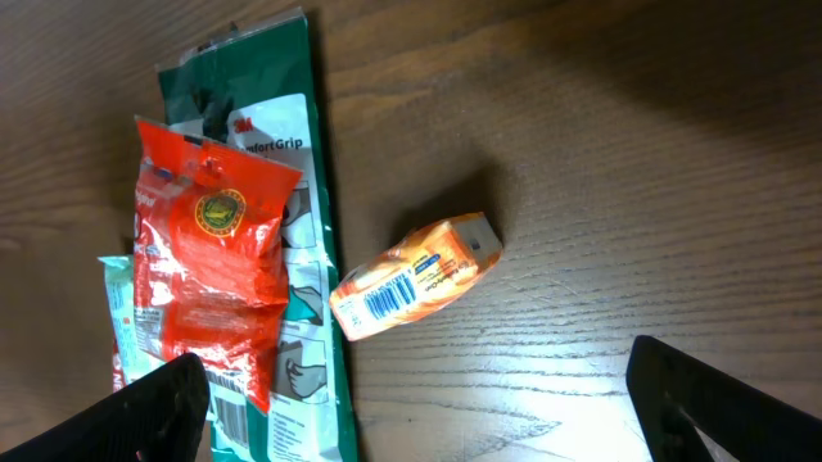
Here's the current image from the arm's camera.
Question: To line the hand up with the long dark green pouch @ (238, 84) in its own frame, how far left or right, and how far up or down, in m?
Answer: It's 0.105 metres left and 0.047 metres up in the gripper's frame.

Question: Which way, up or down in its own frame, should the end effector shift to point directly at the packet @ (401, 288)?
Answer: In the gripper frame, pointing straight at the packet @ (401, 288) requires the gripper to move down.

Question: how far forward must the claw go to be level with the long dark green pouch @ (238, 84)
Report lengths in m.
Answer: Something like 0.195 metres.

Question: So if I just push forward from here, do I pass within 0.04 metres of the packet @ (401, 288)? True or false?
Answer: True

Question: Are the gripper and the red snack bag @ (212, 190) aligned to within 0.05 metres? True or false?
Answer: False

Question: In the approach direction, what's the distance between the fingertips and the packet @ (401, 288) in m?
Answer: About 0.079 metres, forward only.

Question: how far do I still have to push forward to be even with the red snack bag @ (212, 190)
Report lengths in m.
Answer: 0.140 metres in the pointing direction.

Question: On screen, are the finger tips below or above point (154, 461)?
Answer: The finger tips appear above point (154, 461) in the frame.

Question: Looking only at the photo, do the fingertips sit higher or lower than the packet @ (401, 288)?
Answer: The fingertips are lower in the photo.

